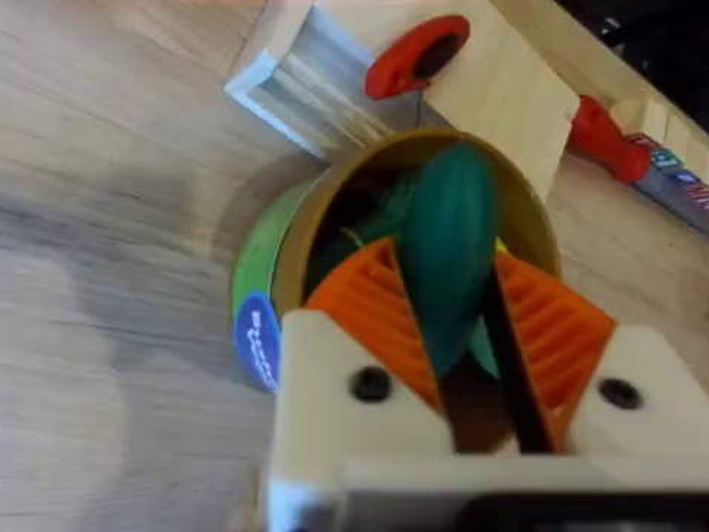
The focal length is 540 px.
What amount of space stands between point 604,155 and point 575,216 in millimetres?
58

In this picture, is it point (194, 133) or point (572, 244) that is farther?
point (572, 244)

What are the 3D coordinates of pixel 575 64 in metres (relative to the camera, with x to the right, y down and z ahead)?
(0.194, -0.178, 0.498)

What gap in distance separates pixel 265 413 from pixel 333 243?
0.103 m

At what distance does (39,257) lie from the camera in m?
0.225

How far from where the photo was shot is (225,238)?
276 mm

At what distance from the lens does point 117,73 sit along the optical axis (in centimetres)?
25.4

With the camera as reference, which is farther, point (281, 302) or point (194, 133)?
point (194, 133)

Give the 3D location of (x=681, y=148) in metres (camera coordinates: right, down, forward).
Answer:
(0.292, -0.105, 0.513)

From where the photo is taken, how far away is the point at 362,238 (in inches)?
9.43

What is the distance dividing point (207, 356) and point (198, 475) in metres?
0.056

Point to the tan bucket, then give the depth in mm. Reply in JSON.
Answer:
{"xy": [278, 253], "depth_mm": 217}

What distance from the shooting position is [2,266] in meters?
0.216

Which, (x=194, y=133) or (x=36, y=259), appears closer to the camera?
(x=36, y=259)

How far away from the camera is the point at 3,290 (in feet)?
0.707

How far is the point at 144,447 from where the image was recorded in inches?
9.47

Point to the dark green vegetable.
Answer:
(448,222)

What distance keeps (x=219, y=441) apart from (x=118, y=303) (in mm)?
84

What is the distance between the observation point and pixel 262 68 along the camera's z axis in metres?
0.263
